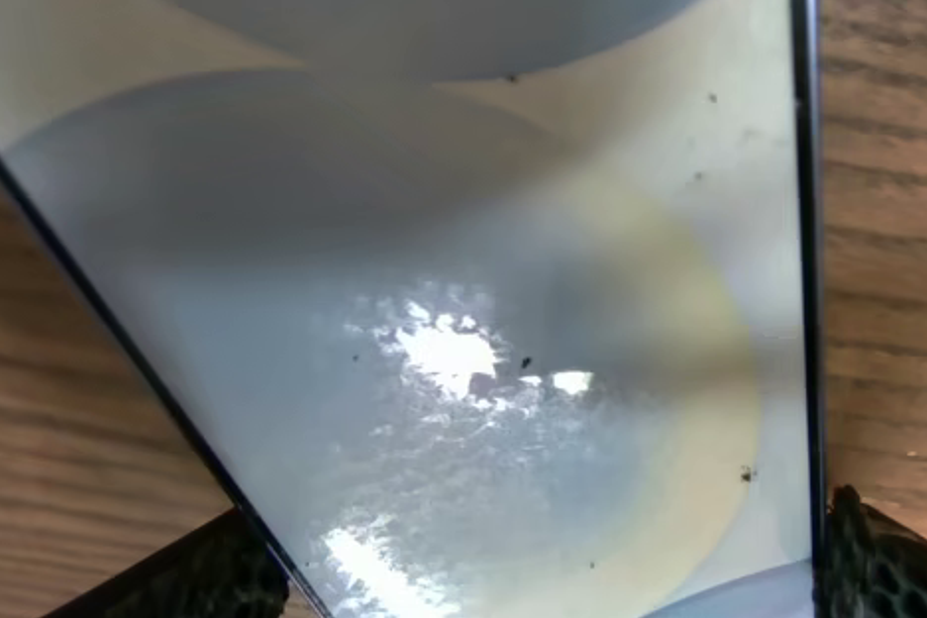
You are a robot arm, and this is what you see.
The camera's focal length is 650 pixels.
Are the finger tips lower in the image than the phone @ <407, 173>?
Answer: Yep
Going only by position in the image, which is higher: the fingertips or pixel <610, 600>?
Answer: The fingertips
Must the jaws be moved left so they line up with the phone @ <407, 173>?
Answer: Yep
